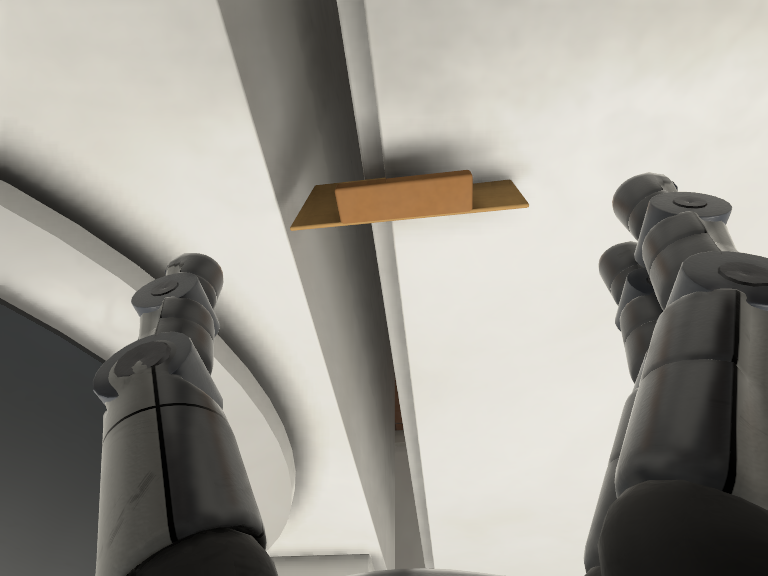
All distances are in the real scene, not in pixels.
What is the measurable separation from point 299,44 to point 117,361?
39.6cm

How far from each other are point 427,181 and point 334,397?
0.257m

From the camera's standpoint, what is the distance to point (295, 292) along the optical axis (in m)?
0.316

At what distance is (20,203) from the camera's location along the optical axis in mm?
244

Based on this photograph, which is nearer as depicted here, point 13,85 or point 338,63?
point 13,85

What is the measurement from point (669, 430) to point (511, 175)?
25.0 cm

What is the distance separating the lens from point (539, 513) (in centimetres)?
53.8

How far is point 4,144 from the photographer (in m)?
0.253

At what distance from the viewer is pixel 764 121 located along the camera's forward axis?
244 millimetres

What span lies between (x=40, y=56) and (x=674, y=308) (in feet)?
1.094

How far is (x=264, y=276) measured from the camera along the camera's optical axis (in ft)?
1.011

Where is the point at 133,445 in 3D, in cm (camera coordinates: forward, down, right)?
(6.2, 2.6, -4.2)

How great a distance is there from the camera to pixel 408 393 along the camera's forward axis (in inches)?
18.08

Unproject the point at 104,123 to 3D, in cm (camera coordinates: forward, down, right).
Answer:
(24.4, -10.8, -18.3)

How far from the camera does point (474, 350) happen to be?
363mm

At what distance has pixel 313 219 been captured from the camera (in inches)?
9.91

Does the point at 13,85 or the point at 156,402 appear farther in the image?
the point at 13,85

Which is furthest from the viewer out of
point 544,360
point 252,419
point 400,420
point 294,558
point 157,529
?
point 400,420

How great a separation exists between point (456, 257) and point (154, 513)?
27.5 centimetres

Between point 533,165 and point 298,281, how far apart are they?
20.0cm

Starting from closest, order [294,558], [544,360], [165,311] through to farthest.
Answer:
[165,311] < [544,360] < [294,558]

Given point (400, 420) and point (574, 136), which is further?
point (400, 420)

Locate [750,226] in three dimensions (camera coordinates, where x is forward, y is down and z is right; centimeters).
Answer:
(28.5, -4.7, 28.0)
